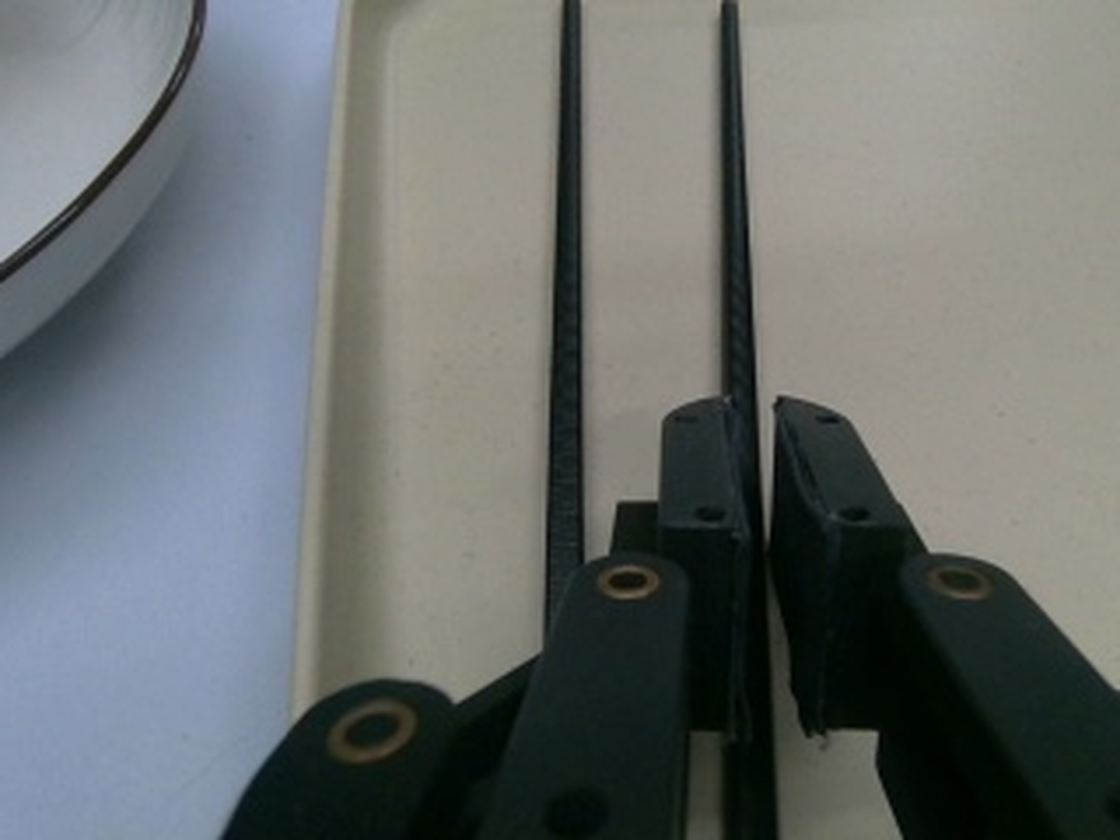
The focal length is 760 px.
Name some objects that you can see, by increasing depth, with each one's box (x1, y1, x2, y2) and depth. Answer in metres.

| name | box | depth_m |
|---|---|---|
| black chopstick | [721, 0, 777, 840] | 0.097 |
| black chopstick | [546, 0, 584, 630] | 0.116 |

